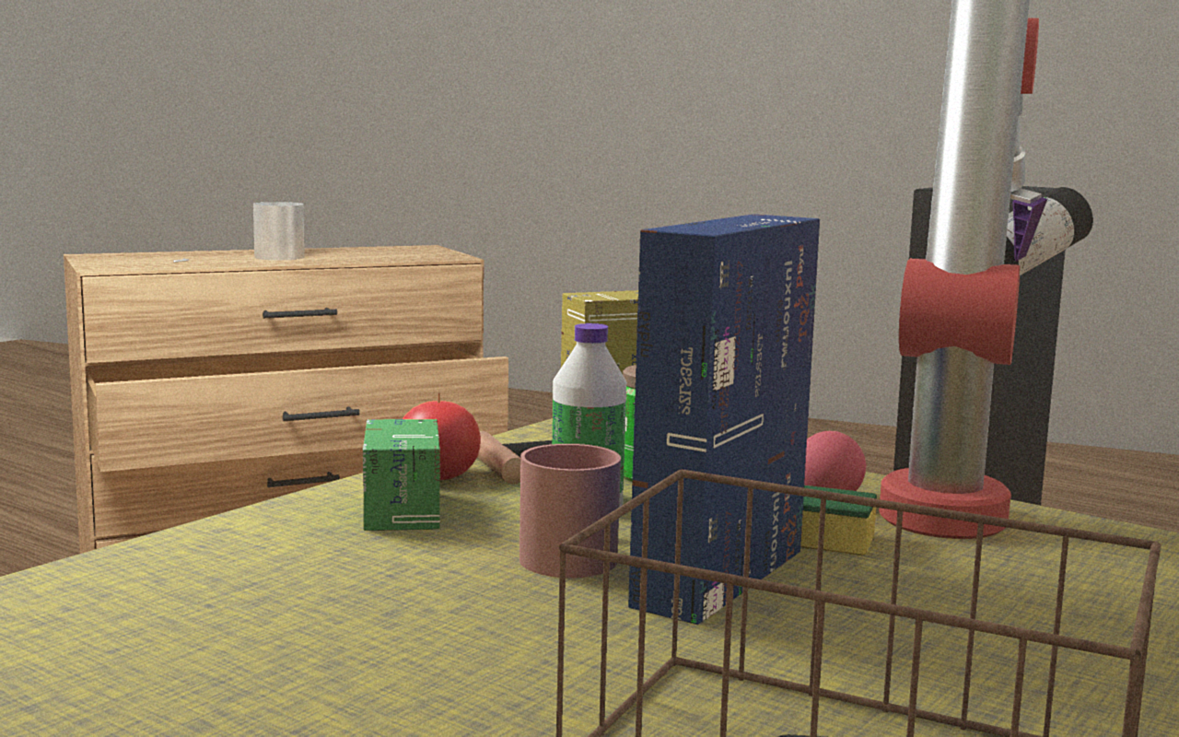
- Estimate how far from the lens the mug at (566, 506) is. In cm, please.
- 101.5cm
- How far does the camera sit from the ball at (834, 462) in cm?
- 120.9cm
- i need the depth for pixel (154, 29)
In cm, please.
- 510.9cm
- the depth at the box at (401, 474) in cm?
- 112.0cm
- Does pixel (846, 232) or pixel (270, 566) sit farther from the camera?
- pixel (846, 232)
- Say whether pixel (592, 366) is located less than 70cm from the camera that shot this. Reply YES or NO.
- NO
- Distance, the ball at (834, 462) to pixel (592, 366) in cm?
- 24.2cm
